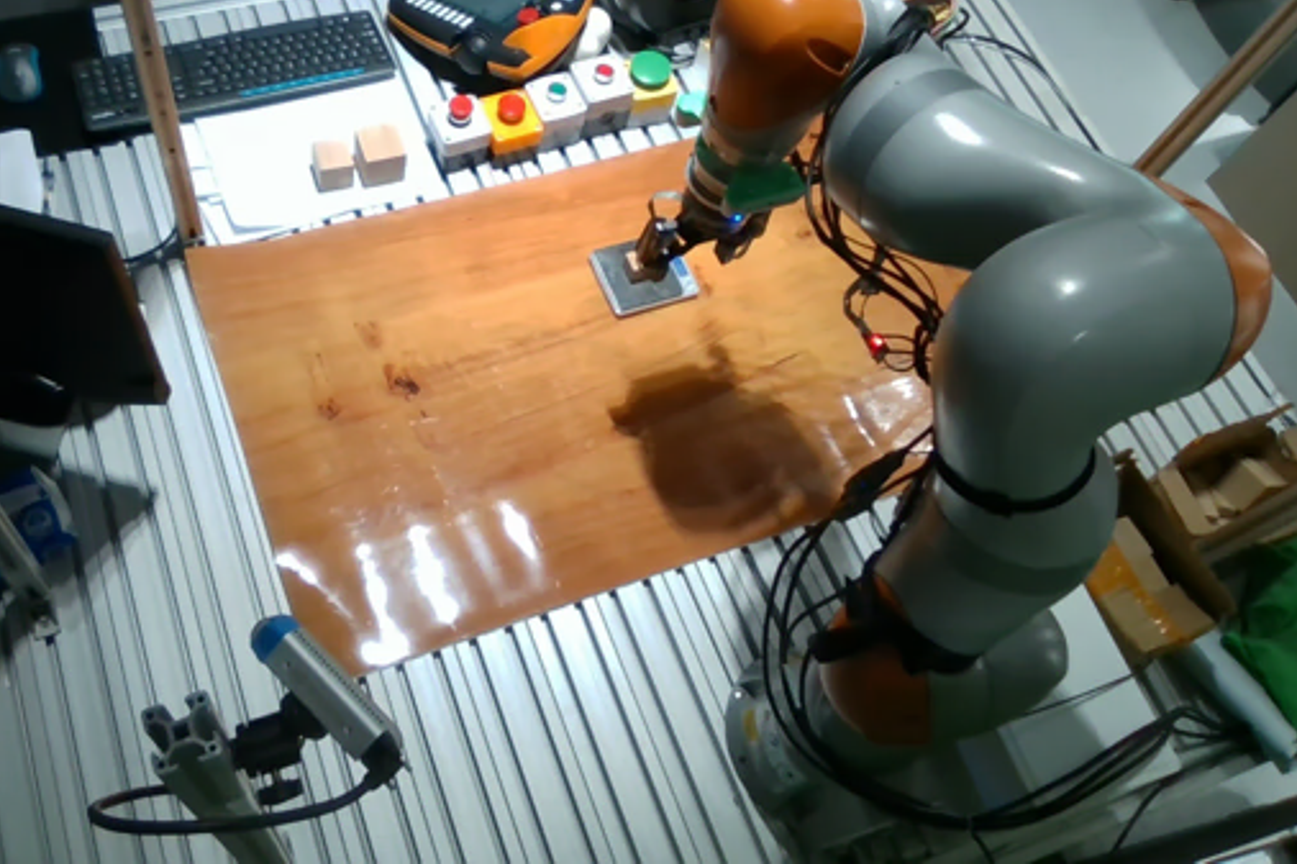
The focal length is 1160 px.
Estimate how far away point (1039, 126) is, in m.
0.821
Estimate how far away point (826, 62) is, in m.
0.969
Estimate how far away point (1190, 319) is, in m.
0.702
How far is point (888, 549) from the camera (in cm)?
94.9
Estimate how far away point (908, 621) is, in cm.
91.6
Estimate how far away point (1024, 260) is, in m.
0.725
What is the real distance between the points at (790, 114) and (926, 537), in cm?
38.5
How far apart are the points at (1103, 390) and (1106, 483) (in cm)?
13.0
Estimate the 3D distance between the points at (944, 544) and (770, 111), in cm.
40.1
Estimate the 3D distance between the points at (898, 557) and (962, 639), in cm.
7.8
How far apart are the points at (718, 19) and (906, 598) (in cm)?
51.0
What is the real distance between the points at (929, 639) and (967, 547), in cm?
9.2
